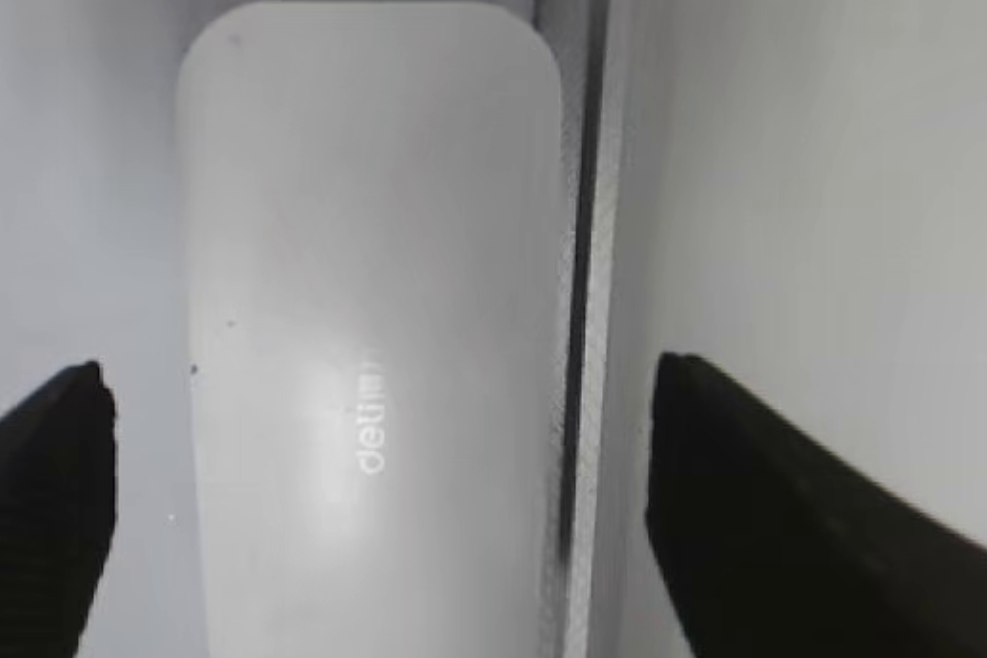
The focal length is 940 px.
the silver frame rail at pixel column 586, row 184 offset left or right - 4 cm to the right
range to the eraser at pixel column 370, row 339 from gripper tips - 4 cm
